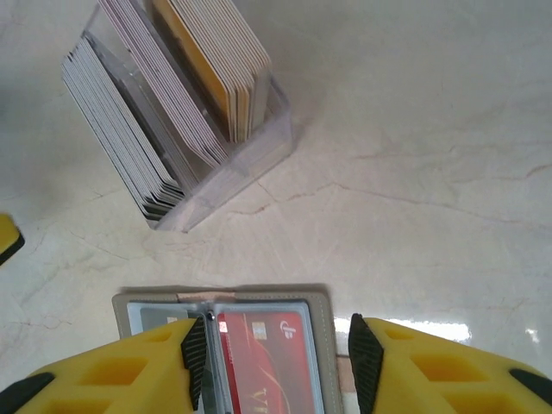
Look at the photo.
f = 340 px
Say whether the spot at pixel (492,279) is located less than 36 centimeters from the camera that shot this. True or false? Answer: True
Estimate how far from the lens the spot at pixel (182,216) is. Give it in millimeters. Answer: 183 millimeters
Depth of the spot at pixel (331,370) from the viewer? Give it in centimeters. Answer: 20 centimeters
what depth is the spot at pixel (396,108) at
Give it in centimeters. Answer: 17 centimeters
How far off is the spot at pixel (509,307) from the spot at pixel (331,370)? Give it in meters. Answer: 0.10 meters
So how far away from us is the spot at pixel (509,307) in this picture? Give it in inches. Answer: 7 inches
